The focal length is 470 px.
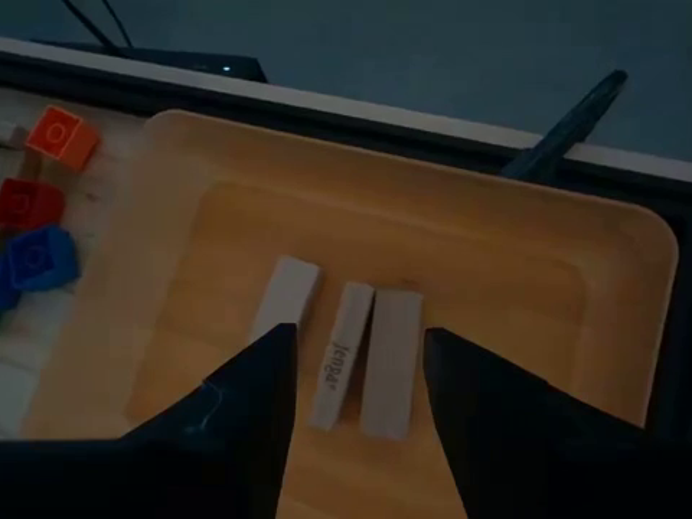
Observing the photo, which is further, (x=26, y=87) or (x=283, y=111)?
(x=26, y=87)

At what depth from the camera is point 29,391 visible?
28.6cm

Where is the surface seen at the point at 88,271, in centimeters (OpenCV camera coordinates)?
(-12.9, 0.6, 22.8)

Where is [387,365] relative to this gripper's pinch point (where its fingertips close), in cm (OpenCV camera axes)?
(1.6, 3.5, 13.3)

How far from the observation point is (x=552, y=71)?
1.181 m

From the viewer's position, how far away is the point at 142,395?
0.907 ft

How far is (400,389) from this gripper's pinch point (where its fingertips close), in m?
0.143

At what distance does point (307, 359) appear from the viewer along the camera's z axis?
268 mm

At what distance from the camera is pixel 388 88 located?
1227 millimetres

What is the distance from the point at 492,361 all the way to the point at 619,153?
0.230 m

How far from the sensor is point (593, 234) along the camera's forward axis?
23.5 centimetres

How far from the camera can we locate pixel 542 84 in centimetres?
117.6

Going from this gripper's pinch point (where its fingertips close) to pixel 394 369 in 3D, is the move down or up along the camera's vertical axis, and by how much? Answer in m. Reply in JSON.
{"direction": "down", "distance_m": 0.038}

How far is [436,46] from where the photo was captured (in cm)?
124.1

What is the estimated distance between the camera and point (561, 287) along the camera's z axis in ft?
0.847

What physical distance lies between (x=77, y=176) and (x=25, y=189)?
34mm

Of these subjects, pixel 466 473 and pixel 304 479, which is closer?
pixel 466 473

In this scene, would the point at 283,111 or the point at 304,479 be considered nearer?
the point at 304,479

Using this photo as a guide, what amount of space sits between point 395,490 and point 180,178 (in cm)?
21.6

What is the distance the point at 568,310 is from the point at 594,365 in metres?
0.030

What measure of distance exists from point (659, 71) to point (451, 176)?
1.225m

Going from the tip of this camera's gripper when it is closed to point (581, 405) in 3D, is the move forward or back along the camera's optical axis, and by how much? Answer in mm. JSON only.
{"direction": "back", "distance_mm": 40}

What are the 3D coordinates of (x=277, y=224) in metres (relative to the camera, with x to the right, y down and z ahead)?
(-0.043, -0.022, 0.289)

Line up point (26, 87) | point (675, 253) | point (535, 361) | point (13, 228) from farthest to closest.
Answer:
1. point (26, 87)
2. point (13, 228)
3. point (535, 361)
4. point (675, 253)

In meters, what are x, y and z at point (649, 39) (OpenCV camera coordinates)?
(0.731, -0.532, 1.169)

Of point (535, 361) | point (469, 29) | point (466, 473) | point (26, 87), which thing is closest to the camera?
point (466, 473)

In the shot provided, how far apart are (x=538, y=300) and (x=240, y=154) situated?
186mm
